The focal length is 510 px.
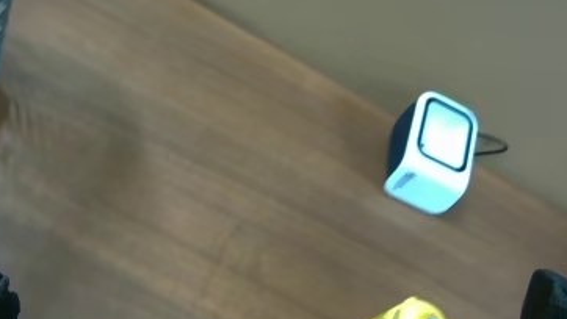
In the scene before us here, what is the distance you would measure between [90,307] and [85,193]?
0.105 metres

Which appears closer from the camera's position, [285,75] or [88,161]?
[88,161]

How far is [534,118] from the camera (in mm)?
682

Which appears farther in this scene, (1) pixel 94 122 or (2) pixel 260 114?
(2) pixel 260 114

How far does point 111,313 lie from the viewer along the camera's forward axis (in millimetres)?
420

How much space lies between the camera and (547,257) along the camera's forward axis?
692 millimetres

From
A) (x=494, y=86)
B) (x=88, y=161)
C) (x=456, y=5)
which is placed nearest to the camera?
(x=88, y=161)

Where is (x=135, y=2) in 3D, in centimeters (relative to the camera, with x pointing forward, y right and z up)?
(63.1, -19.0, 20.1)

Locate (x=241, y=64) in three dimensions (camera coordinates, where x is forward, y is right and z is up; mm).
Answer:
(649, -54, 123)

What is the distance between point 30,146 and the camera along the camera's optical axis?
466mm

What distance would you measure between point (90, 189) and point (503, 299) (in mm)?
482

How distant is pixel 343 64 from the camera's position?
0.706 meters

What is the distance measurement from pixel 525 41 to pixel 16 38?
58.5 centimetres

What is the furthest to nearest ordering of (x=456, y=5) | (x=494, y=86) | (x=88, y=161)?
(x=494, y=86)
(x=456, y=5)
(x=88, y=161)

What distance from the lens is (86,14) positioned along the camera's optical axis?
58.4 centimetres

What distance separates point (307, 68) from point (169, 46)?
19.5 centimetres

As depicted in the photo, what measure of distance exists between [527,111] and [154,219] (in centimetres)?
50.3

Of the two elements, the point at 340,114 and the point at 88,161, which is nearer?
the point at 88,161

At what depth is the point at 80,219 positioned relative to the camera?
1.473 ft

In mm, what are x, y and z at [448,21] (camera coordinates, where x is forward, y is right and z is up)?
(620, 204, 172)

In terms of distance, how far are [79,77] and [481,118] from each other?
0.523 metres

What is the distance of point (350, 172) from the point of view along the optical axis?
623mm

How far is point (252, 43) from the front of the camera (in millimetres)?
683
